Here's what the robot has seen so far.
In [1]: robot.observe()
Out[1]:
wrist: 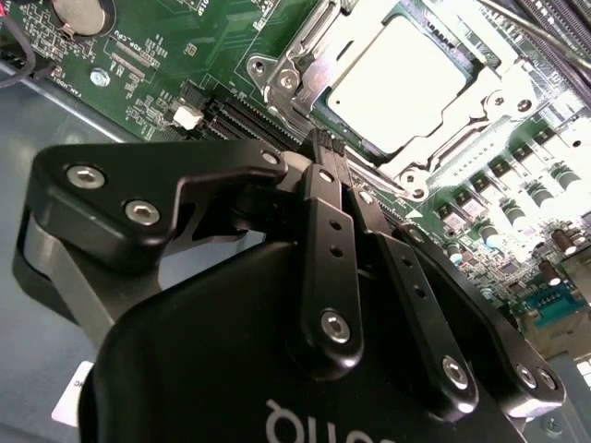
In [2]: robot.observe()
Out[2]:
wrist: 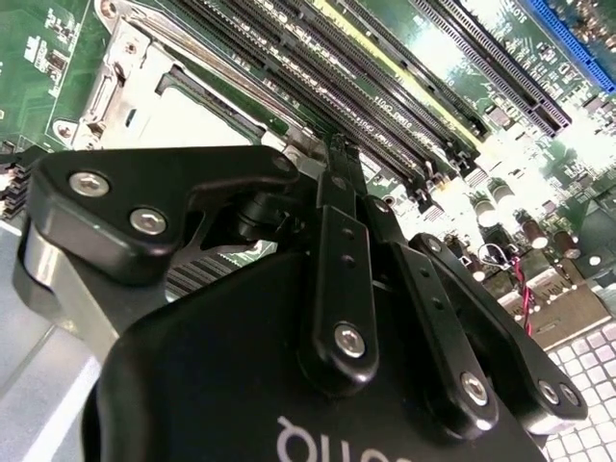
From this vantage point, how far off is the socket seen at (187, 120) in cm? 14.6
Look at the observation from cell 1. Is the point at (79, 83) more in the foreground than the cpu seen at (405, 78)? no
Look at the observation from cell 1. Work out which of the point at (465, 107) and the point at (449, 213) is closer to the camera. point at (465, 107)
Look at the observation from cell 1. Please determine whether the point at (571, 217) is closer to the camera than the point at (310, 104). no
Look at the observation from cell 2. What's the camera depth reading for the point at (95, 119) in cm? 15.1
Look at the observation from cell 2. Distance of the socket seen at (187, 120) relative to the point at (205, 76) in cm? 1.8
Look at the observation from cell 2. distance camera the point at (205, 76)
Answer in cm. 13.9
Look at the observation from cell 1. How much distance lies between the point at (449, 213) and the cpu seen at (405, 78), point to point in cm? 7.2
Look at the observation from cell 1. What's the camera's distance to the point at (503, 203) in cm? 18.0
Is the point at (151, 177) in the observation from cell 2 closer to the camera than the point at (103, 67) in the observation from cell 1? yes
